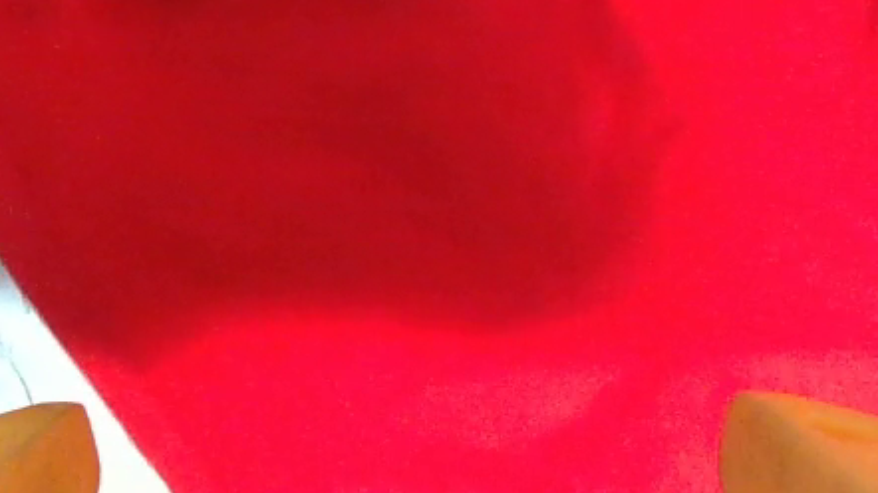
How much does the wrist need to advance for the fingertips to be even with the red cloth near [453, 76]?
6.3cm
